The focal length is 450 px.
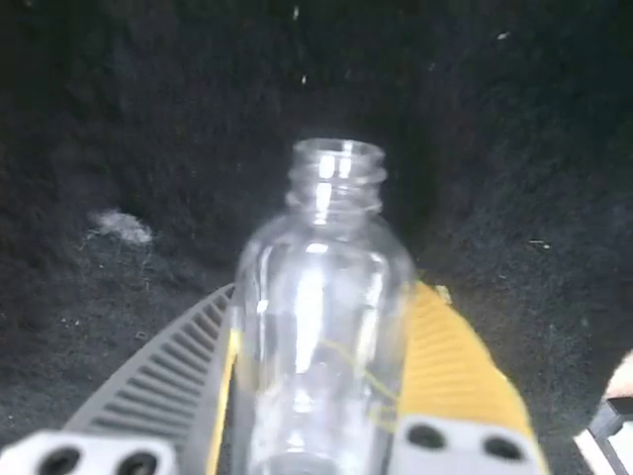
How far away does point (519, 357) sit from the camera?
0.445ft

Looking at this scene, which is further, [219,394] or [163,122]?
[163,122]

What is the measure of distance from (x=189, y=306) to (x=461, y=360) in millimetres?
79

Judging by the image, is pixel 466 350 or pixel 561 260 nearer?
pixel 466 350

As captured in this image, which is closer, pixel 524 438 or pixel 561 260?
pixel 524 438

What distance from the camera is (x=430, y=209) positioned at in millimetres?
118

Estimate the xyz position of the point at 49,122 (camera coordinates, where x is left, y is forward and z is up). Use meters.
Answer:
(0.065, 0.116, 0.028)

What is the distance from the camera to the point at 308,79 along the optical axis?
108mm

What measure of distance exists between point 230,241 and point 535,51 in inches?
3.47

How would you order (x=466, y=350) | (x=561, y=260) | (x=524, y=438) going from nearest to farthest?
1. (x=524, y=438)
2. (x=466, y=350)
3. (x=561, y=260)

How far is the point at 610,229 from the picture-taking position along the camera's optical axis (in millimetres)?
117

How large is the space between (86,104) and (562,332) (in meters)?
0.144

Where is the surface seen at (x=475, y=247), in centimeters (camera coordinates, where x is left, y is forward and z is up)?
(-4.6, 12.2, -0.5)

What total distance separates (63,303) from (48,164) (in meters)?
0.044

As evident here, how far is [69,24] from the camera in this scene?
0.106 meters

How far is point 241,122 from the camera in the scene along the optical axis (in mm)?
113

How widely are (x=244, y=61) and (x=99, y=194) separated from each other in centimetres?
5.4

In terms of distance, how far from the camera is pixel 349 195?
108 millimetres

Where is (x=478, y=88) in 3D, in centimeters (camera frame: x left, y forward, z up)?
(-4.1, 10.6, 3.3)

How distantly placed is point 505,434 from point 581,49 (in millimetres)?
84

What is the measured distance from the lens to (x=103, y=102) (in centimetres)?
11.3

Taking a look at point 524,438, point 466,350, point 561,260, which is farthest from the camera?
point 561,260

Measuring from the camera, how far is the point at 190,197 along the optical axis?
122mm
